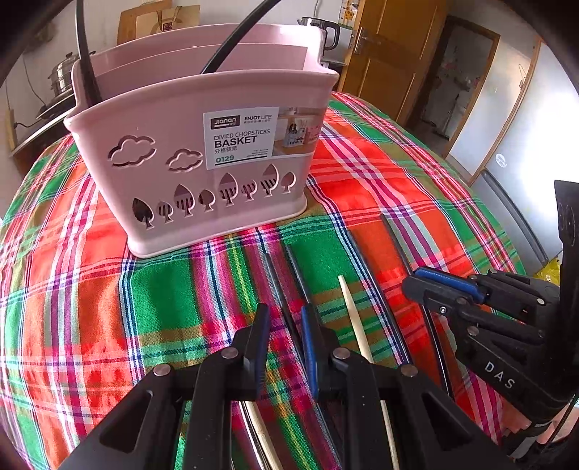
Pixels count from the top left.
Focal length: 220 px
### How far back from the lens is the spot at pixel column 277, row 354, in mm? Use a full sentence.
From where the picture was taken, the spot at pixel column 277, row 354 is about 113mm away.

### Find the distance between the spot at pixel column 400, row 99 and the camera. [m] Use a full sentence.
In camera coordinates, the spot at pixel column 400, row 99 has a depth of 1.168m.

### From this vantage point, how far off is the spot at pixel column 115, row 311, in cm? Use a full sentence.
The estimated depth of the spot at pixel column 115, row 311 from the camera is 10.7cm.

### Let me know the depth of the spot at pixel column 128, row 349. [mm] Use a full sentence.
The distance from the camera to the spot at pixel column 128, row 349 is 98mm.

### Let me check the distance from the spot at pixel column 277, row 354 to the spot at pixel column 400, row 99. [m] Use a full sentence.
Between the spot at pixel column 277, row 354 and the spot at pixel column 400, row 99, the distance is 1.773m.

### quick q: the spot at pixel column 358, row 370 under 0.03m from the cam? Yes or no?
no

